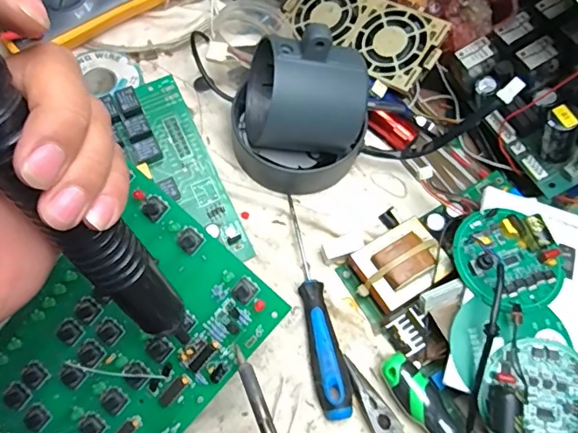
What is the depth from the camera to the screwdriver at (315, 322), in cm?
36.0
